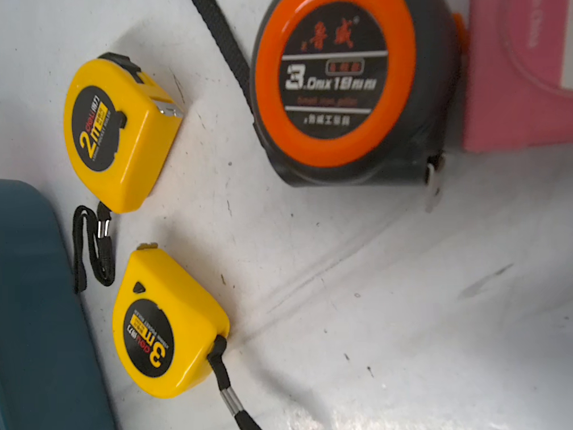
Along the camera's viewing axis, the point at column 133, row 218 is 20.8 centimeters out.
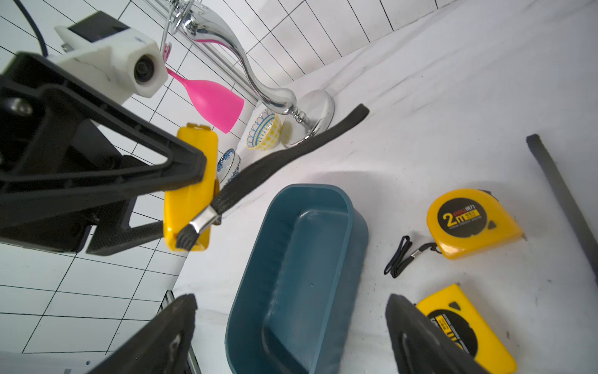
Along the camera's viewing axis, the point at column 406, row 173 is 27.4 centimeters out.
